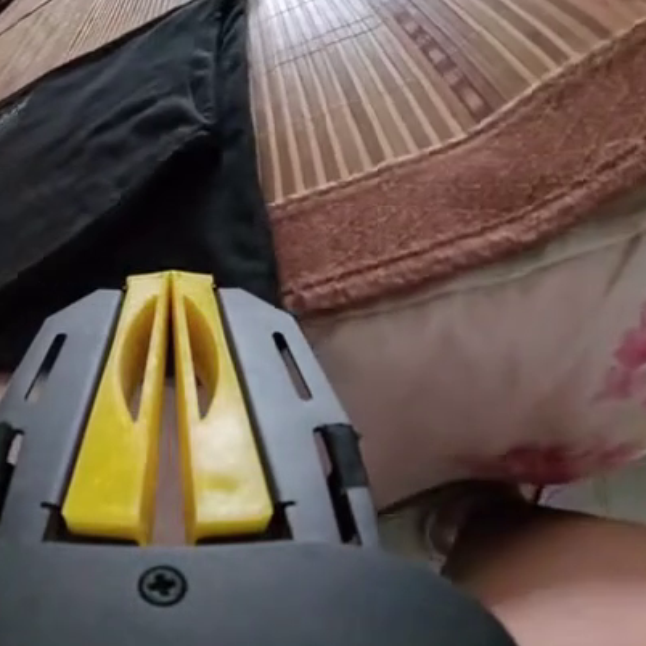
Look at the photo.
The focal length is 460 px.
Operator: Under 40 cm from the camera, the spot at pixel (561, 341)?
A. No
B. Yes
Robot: B.
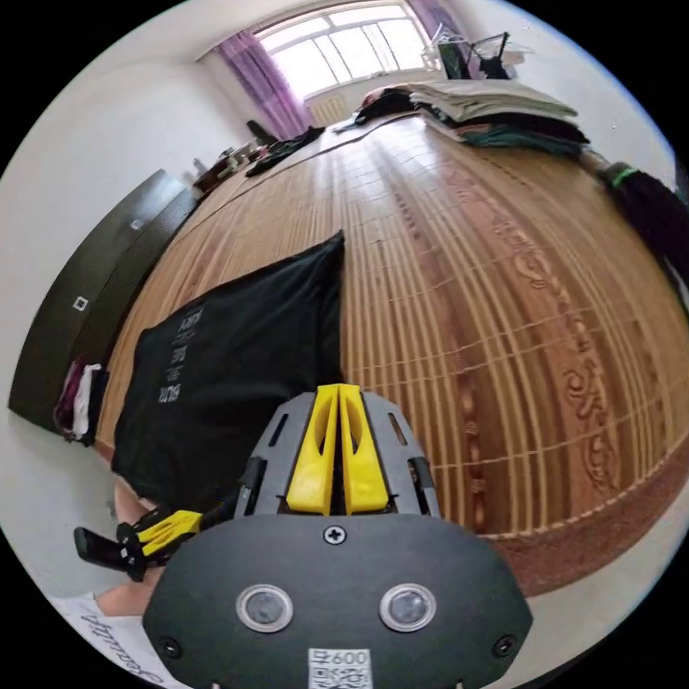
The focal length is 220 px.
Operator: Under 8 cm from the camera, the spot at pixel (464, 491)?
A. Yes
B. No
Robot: B.
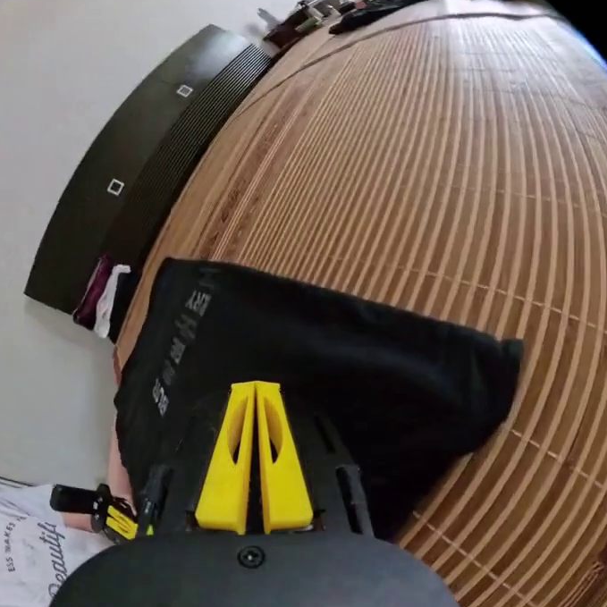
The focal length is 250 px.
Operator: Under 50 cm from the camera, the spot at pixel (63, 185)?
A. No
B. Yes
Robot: A.
